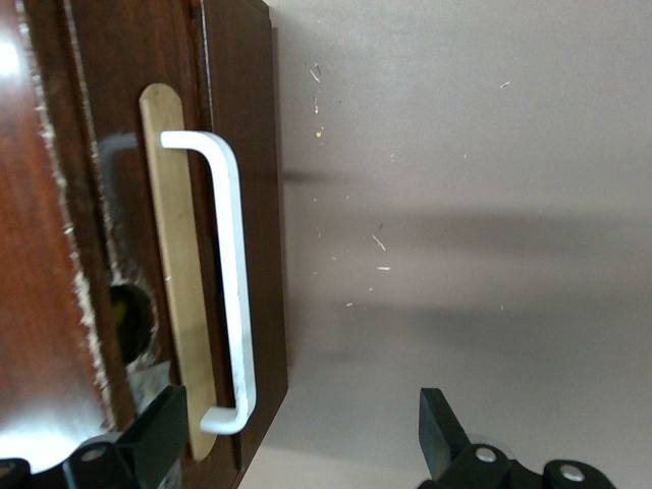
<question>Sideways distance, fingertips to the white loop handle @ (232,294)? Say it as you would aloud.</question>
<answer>Left: four centimetres.</answer>
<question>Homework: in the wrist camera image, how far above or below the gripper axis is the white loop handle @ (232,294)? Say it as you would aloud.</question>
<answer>Up: four centimetres.</answer>
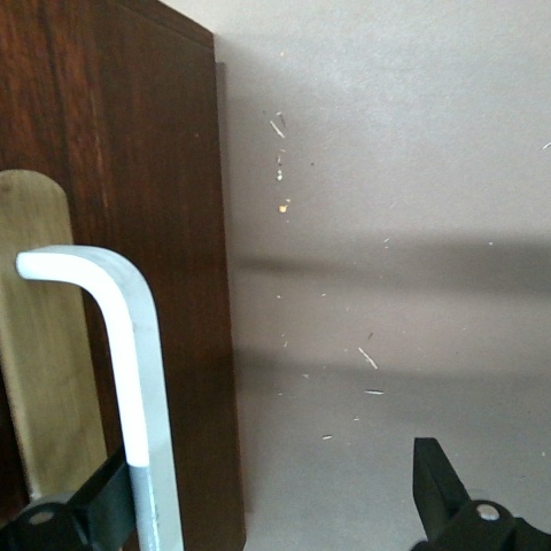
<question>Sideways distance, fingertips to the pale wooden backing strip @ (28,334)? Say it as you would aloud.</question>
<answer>Left: seven centimetres.</answer>
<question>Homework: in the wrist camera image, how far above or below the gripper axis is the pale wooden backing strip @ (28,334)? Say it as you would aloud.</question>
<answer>Up: five centimetres.</answer>
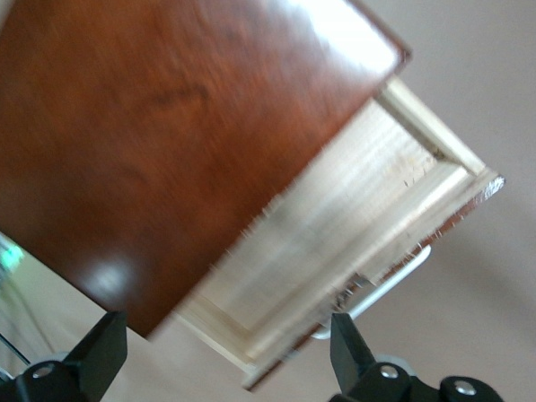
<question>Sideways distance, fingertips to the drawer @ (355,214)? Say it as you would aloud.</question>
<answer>Right: twelve centimetres.</answer>
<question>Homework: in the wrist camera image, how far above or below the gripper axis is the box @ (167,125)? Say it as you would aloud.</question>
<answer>Up: ten centimetres.</answer>
